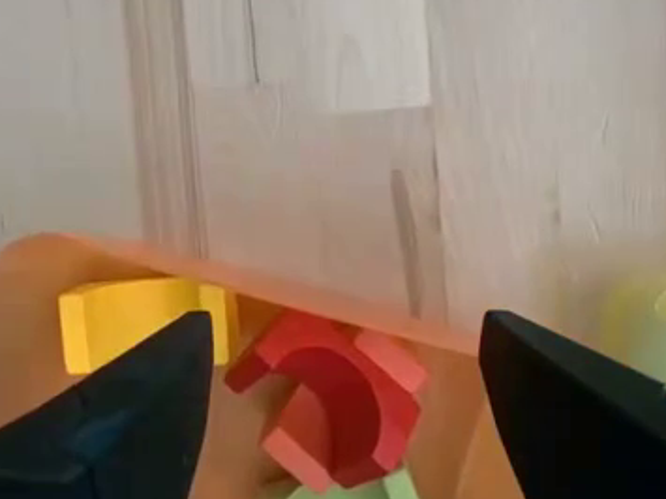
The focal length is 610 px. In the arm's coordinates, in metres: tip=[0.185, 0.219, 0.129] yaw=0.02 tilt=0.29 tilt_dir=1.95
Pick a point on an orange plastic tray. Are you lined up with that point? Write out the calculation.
Orange plastic tray: at (30, 304)
Where the gripper would land: (359, 253)
Error right in the picture ≈ -0.108 m
Error up in the picture ≈ -0.013 m
Picture right, in the arm's axes = (cos(yaw), sin(yaw)) = (cos(0.02), sin(0.02)) = (1.000, 0.020)
Picture up, in the arm's axes = (-sin(yaw), cos(yaw)) = (-0.020, 1.000)
Move = error right × picture right + error up × picture up = -0.108 × (1.000, 0.020) + (-0.013) × (-0.020, 1.000) = (-0.108, -0.015) m
New position = tip + move = (0.185, 0.219) + (-0.108, -0.015) = (0.077, 0.204) m
Distance to move = √((-0.108)² + (-0.015)²) = 0.109 m
Lined up (within 0.02 m)? 0.109 ≥ 0.02, so no
